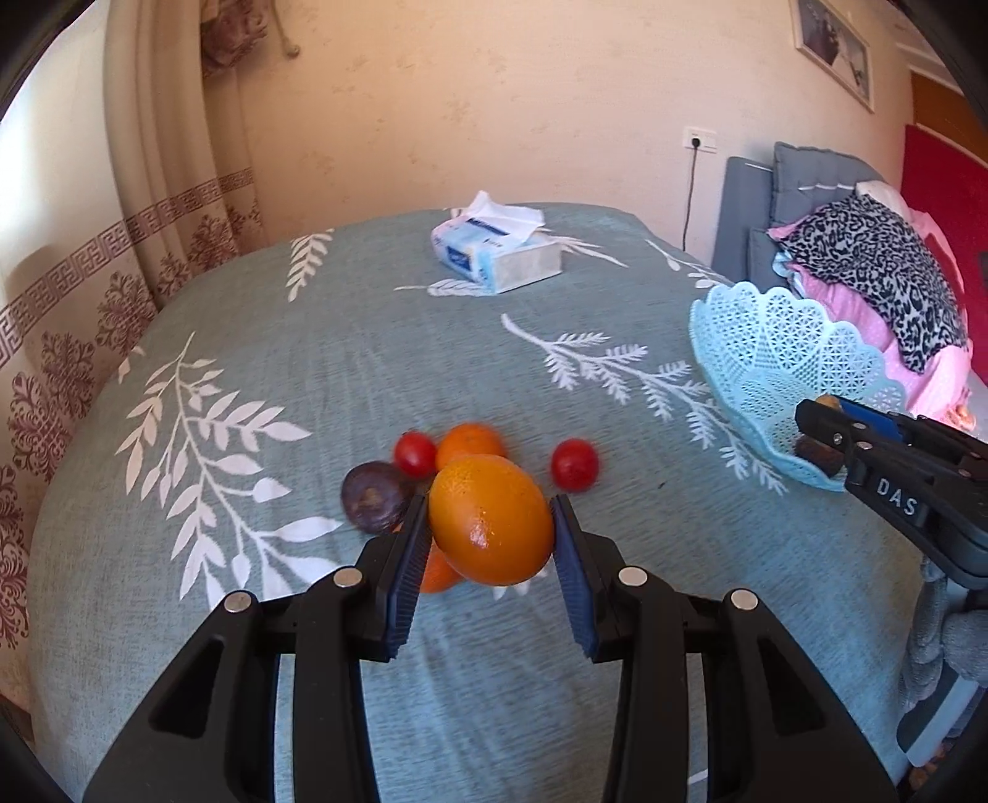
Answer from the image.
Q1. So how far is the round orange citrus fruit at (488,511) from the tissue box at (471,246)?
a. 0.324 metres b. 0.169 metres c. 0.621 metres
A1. a.

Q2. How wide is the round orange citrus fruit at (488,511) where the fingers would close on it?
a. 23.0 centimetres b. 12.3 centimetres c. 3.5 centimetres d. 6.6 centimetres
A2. c.

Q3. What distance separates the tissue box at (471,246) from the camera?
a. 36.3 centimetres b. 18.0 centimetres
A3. a.

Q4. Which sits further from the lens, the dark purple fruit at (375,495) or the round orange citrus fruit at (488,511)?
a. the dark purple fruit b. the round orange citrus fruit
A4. a.

